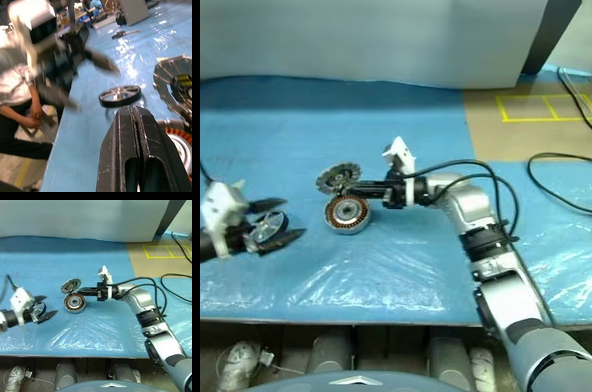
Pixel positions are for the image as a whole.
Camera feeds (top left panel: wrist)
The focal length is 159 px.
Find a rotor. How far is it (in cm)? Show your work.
Pixel: (119, 95)
Edge pixels: (99, 101), (141, 91)
Apparent span = sqrt((141 - 99)^2 + (101 - 91)^2) = 43 px
True span: about 7.9 cm
Depth = focal length * true span / apparent span = 159 * 7.9 / 43 = 29.2 cm
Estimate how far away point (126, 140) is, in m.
0.067
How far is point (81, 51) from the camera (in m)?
0.245
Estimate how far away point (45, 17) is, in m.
0.173
